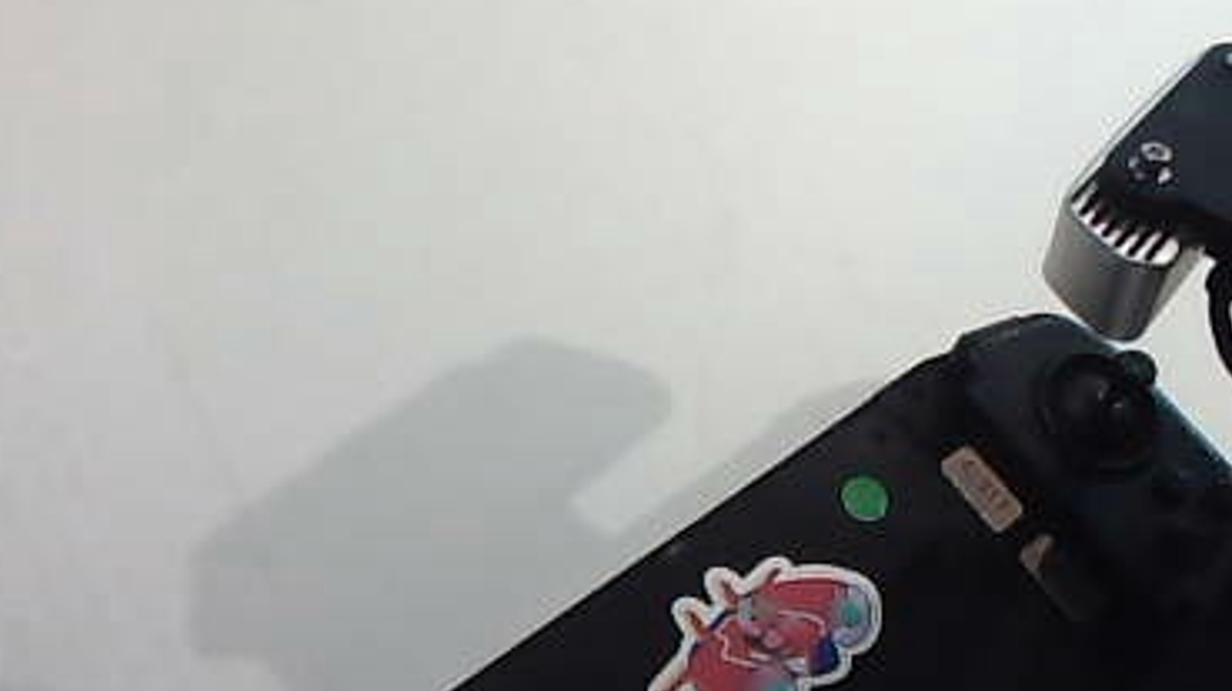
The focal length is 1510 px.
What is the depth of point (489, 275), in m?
0.346
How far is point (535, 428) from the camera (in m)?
0.332
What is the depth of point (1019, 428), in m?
0.330
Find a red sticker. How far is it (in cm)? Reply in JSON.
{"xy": [772, 635], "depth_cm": 29.6}
